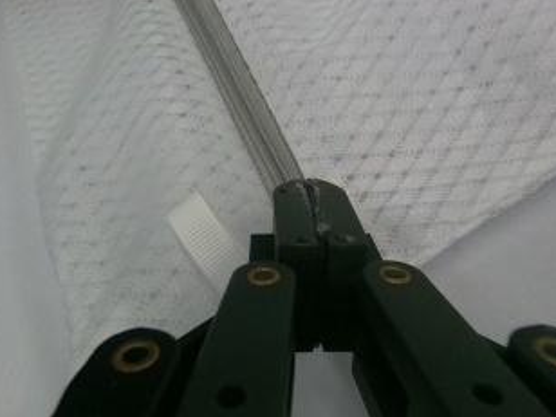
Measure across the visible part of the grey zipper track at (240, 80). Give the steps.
Physical size ≈ 1.2 cm
Endpoints: (221, 90), (252, 75)
Size in pixels = √((252 − 221)² + (90 − 75)²) = 34 px
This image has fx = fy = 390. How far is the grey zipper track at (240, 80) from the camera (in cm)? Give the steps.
Distance = focal length × physical size / size in pixels = 390 × 1.2 / 34 = 13.8 cm
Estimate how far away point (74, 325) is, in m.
0.114
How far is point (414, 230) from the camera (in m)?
0.106
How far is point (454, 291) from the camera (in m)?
0.099
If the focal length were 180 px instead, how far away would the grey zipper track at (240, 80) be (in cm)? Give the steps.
Distance = focal length × physical size / size in pixels = 180 × 1.2 / 34 = 6.4 cm
